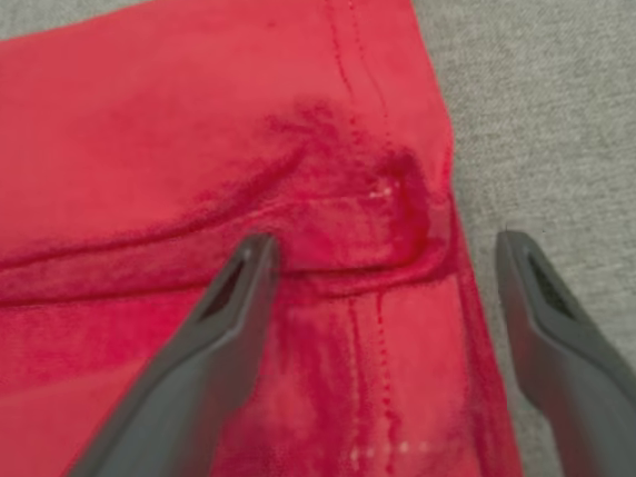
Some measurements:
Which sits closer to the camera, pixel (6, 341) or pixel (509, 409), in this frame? Pixel (509, 409).
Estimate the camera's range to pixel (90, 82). 0.134 metres.
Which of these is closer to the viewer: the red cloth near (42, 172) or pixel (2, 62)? The red cloth near (42, 172).
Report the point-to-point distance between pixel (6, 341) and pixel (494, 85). 0.117 metres.
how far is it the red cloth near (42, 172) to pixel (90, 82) 0.026 metres.
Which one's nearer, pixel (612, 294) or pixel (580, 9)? Pixel (612, 294).
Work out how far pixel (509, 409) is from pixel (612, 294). 0.028 metres.
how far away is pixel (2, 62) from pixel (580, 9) 0.146 metres.
